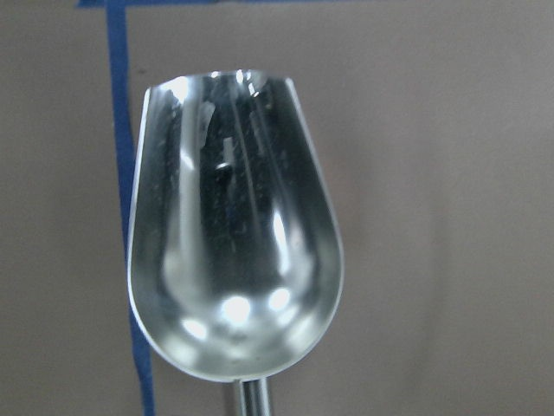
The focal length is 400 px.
> the depth at point (350, 179)?
227 millimeters
> Distance between point (350, 179) and point (119, 291) please
142 millimeters
> How far does point (76, 133) lie from the point of view of this shot?
212 millimeters
> How far away does point (338, 70) sit from the point where this was shot?
221 millimeters
